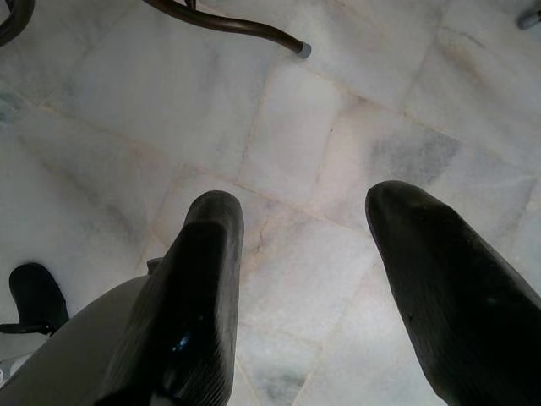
Prompt: Please tell me the depth of the dark curved table leg seen at [237, 25] as seen from the camera. No need to be exact.
Response: 0.54 m

Prompt: Please tell me the depth of the surface at [380, 104] as seen from the camera. No need to be exact.
Response: 0.69 m

Prompt: Please tell me the depth of the surface at [202, 180] as seen from the camera. No need to be exact.
Response: 0.65 m

